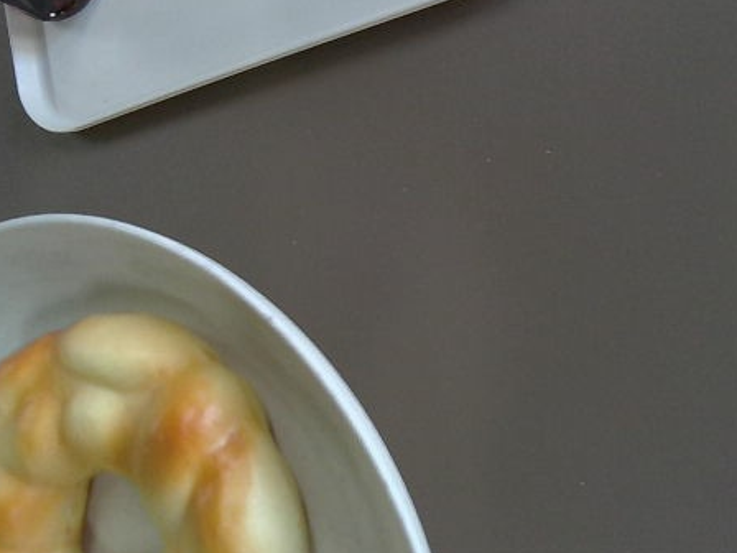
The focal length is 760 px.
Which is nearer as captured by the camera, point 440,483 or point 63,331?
point 63,331

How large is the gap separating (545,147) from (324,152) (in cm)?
10.8

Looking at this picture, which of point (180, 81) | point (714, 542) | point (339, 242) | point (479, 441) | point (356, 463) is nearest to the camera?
point (356, 463)

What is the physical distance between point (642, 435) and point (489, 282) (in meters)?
0.091

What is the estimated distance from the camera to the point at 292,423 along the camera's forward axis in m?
0.167

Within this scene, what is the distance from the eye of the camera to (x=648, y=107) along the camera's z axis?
314mm

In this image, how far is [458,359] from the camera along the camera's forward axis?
0.350 m

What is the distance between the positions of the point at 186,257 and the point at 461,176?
0.201 m

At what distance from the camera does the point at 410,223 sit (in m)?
0.357

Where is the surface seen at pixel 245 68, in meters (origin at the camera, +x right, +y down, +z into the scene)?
(-0.062, -0.105, 0.382)

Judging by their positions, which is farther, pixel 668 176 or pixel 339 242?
pixel 339 242

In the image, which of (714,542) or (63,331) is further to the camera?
(714,542)

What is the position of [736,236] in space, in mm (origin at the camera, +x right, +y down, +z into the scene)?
(148, -16, 303)

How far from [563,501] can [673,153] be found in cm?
15.5

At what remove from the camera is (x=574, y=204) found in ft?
1.074

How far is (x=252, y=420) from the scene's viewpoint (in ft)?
0.552

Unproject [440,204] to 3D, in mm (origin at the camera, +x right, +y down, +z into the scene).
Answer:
(33, -33, 351)

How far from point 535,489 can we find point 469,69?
7.49 inches

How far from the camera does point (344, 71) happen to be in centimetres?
36.8

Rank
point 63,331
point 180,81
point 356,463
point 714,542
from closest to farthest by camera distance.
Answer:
point 356,463, point 63,331, point 714,542, point 180,81

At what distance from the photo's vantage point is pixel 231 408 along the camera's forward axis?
0.167 metres

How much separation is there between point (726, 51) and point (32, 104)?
361mm

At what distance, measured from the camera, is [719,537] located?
1.013 ft
